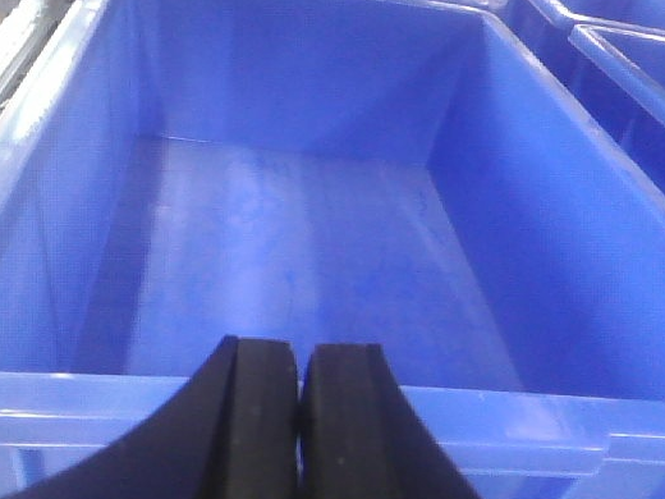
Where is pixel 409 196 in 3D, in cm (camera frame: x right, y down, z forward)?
(7.6, -5.3, 63.2)

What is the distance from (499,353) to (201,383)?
16.30 inches

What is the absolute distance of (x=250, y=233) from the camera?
0.535 m

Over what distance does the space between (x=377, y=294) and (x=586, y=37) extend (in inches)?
12.93

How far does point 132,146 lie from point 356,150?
0.744 feet

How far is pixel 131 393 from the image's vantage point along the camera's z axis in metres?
0.194

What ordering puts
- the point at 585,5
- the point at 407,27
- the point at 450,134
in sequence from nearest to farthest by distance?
the point at 407,27, the point at 450,134, the point at 585,5

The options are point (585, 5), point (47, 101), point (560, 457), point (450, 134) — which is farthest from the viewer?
point (585, 5)

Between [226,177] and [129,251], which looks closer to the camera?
[129,251]

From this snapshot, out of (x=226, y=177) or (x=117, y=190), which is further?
(x=226, y=177)

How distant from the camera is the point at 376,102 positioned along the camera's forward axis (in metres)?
0.631

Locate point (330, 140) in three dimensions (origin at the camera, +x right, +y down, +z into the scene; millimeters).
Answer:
(-2, -113, 649)

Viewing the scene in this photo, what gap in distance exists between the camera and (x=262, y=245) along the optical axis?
1.725 feet

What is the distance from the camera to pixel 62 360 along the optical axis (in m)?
0.365

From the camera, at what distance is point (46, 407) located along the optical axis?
0.184 meters

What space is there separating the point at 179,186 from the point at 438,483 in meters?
0.518

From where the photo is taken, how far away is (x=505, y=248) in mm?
507

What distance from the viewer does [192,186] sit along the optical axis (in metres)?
0.572

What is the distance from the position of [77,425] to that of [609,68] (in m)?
0.540

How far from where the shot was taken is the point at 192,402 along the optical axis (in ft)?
0.305

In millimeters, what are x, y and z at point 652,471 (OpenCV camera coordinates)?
(133, 92, 276)

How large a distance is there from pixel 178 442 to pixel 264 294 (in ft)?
1.315

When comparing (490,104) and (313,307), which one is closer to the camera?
(313,307)
